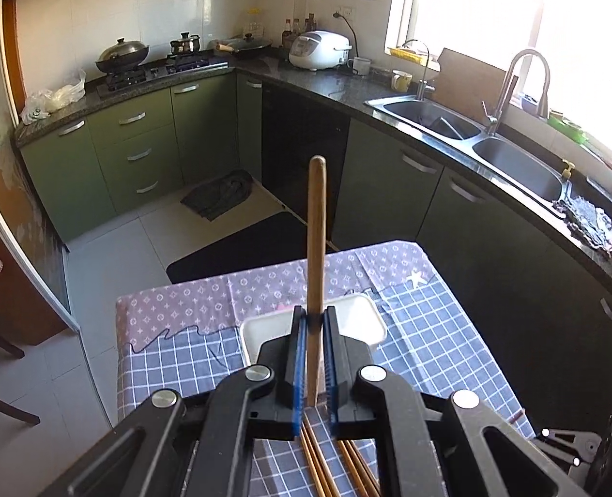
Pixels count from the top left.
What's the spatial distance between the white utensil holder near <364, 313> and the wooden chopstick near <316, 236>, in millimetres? About 218 mm, straight-line.
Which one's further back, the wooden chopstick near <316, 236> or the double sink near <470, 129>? The double sink is further away.
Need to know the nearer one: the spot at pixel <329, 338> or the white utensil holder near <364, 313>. I'd say the spot at pixel <329, 338>.
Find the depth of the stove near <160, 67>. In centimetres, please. Estimated at 139.9 cm.
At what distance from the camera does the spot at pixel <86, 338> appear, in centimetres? Its depth is about 108.5 cm.
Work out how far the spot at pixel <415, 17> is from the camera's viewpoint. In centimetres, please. 115.1 cm, roughly.
